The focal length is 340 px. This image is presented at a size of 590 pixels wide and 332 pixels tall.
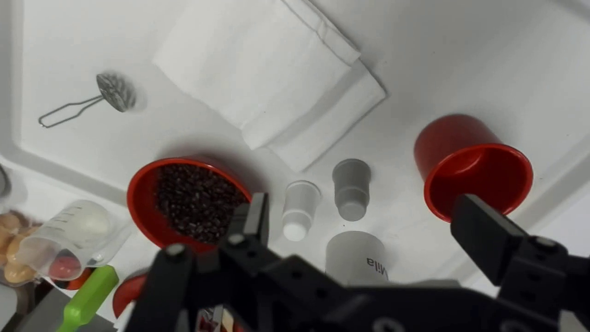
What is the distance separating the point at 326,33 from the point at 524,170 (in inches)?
8.41

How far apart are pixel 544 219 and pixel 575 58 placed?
0.586 ft

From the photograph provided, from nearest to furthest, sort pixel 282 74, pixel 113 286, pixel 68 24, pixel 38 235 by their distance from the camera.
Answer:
pixel 282 74 < pixel 68 24 < pixel 38 235 < pixel 113 286

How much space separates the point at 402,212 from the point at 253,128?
0.220 m

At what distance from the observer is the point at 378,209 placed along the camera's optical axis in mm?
435

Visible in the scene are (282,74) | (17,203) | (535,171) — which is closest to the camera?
(282,74)

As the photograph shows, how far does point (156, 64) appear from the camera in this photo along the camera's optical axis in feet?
1.140

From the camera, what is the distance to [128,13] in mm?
342

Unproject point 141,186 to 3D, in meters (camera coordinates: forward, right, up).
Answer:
(0.410, -0.185, -0.023)

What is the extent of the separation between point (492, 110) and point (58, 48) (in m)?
0.469

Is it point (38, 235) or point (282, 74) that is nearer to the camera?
point (282, 74)

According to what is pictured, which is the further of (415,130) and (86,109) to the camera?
(86,109)

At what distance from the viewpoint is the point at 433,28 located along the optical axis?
1.043 feet

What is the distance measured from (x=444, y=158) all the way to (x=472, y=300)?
0.224m

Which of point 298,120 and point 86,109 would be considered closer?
point 298,120

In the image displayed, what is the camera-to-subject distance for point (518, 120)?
354 millimetres

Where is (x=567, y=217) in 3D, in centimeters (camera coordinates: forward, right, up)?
(41.0, 33.0, -6.2)

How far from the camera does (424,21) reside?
31.6 centimetres

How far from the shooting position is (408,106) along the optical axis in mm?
359

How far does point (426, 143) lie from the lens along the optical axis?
0.343 metres

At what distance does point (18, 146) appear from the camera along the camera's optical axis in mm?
452

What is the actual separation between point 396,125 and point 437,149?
2.61 inches

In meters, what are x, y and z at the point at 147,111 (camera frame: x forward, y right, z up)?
(0.399, -0.173, 0.065)
